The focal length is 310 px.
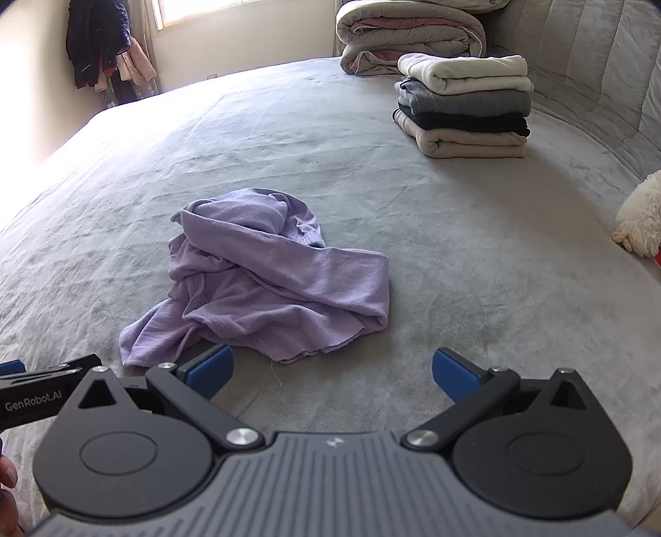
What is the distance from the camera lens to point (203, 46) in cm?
181.3

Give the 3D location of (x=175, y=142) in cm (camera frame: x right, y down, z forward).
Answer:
(-36.0, -30.2, 59.3)

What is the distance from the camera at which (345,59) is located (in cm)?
86.4

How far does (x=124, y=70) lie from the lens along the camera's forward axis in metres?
1.601

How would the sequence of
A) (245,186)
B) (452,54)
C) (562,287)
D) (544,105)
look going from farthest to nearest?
(452,54), (544,105), (245,186), (562,287)

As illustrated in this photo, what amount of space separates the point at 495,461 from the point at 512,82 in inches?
19.53

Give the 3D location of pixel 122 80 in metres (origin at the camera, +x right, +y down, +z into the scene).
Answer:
(-1.698, -1.573, 1.675)

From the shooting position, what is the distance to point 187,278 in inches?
9.61

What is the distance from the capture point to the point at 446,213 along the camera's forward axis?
32.5 cm

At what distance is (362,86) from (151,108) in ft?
3.010

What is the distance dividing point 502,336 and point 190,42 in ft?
9.155

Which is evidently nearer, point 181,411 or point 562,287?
point 181,411

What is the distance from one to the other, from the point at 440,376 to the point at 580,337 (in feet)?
0.604

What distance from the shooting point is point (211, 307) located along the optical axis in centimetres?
22.8

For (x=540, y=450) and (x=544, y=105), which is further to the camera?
(x=544, y=105)

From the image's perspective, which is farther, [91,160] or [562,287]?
[91,160]

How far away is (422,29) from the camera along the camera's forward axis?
0.725 m

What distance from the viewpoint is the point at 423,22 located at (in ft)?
2.329

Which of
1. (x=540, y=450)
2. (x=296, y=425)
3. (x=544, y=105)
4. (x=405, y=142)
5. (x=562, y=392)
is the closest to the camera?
(x=540, y=450)

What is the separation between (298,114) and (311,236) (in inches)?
17.70

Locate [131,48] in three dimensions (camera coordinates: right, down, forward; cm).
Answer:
(-158.6, -178.8, 152.2)

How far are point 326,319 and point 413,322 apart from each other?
0.067m

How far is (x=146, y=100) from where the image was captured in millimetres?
1180
